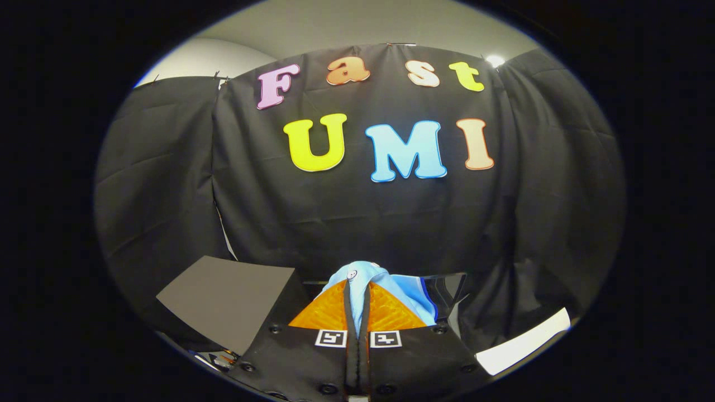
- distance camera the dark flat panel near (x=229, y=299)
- approximately 10.8 inches
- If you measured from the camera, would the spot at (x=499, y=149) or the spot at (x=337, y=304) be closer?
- the spot at (x=337, y=304)
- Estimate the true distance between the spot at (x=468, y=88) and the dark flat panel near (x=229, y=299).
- approximately 52.9 inches
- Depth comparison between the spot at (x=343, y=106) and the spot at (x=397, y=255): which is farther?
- the spot at (x=397, y=255)
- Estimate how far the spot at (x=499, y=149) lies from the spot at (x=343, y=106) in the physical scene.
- approximately 32.8 inches
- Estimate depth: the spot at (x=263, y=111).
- approximately 29.6 inches
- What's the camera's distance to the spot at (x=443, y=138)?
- approximately 29.0 inches
